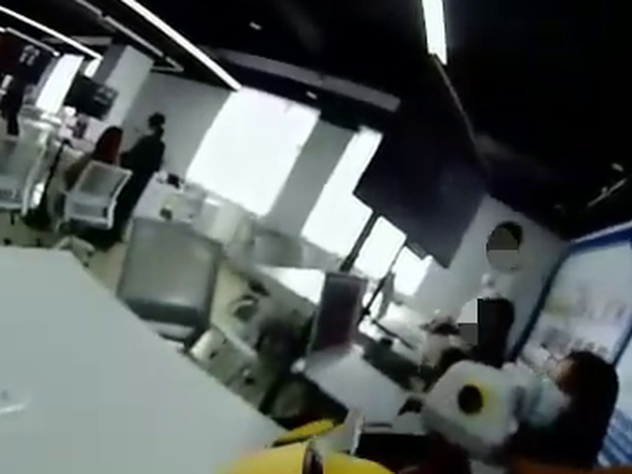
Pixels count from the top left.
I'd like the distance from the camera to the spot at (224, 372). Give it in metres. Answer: 2.127 metres
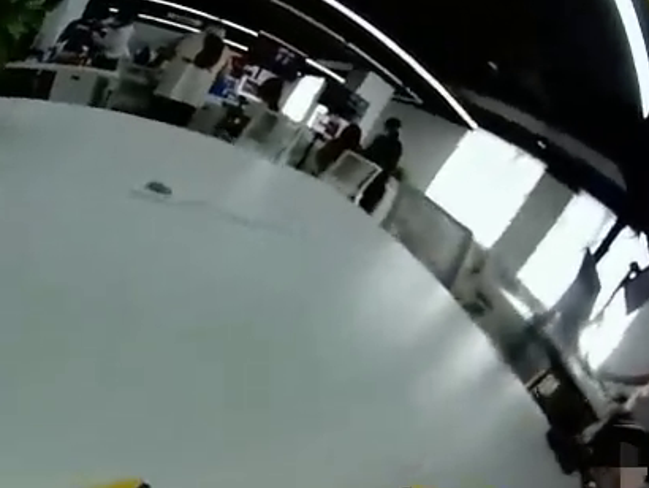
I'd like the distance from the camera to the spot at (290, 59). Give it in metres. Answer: 2.978 metres
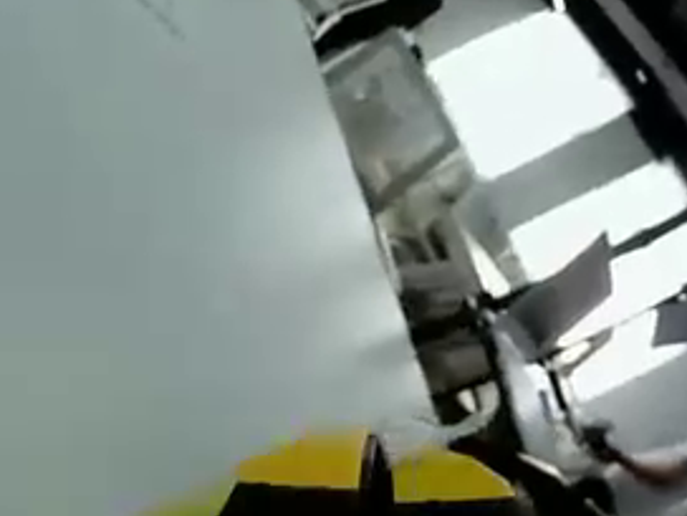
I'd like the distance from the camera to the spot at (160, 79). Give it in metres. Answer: 0.423 metres
